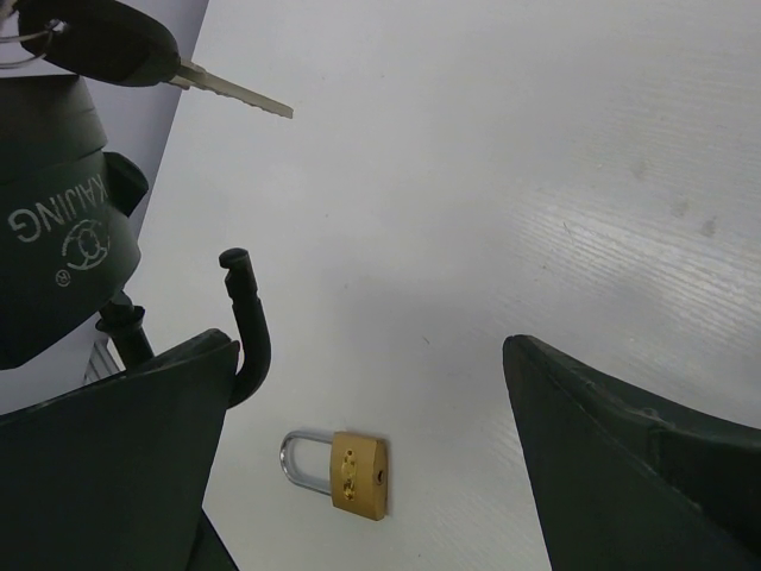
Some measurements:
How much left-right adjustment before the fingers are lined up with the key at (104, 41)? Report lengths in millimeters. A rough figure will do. Probably 54 millimetres left.
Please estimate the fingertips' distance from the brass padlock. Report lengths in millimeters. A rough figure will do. I'd put it at 234 millimetres.
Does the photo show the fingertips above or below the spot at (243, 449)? The fingertips appear above the spot at (243, 449) in the photo.
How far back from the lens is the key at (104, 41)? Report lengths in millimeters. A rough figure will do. Close to 95 millimetres.
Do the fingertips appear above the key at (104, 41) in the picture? No.
